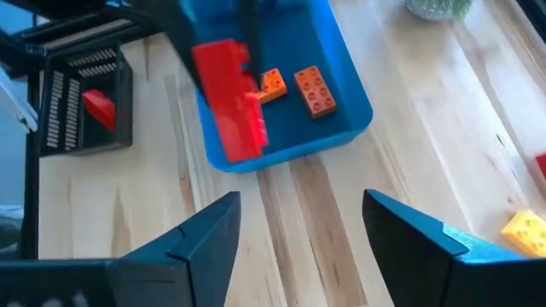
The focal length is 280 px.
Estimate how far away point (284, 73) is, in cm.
39.5
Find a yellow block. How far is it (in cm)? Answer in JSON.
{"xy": [524, 230], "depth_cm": 28.5}
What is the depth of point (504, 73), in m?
0.35
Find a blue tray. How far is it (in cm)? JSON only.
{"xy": [302, 39], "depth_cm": 40.6}
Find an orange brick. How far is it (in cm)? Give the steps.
Pixel: (319, 101)
Opposite edges: (303, 97), (326, 86)
Size in pixels = √((326 − 303)² + (97 − 86)²) = 25 px
Real size ≈ 3.2 cm
Depth = focal length × real size ÷ size in pixels = 280 × 3.2 ÷ 25 = 35.8 cm
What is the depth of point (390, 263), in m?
0.09
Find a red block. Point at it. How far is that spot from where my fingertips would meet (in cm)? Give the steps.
Where the fingertips would meet: pixel (305, 201), depth ≈ 10.9 cm
Red block: pixel (99, 105), depth ≈ 38.6 cm
Ahead = object depth − fingertip depth = 38.6 − 10.9 = 27.7 cm
Right of the fingertips ≈ -26.3 cm
Down from the fingertips ≈ -8.8 cm
Straight-line distance = √(ahead² + right² + down²) = √(27.7² + (-26.3)² + (-8.8)²) = 39.2 cm
